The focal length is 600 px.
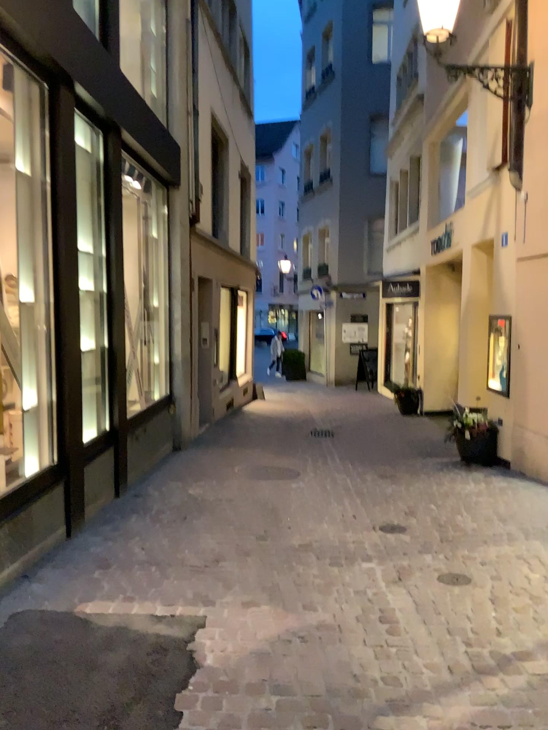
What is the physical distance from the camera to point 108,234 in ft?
16.4

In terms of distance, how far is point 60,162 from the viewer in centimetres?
389

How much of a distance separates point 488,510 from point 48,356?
131 inches

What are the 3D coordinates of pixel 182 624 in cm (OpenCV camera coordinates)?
(-42, 126, 285)

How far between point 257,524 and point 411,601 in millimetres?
1447

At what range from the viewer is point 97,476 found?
4.80 meters

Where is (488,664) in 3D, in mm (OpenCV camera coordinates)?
(911, 1303, 2561)

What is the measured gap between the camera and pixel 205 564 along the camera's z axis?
11.8 ft

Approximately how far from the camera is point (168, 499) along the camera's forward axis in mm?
4926

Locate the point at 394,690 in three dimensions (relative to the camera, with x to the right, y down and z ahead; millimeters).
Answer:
(462, 1274, 2311)

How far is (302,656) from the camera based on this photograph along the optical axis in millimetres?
2611

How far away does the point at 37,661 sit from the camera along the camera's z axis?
249 cm

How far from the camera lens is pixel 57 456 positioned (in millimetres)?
4012

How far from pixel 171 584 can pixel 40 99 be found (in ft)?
9.85

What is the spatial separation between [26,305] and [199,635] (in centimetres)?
232

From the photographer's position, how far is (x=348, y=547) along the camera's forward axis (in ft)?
13.0

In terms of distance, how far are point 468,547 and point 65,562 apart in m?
2.54
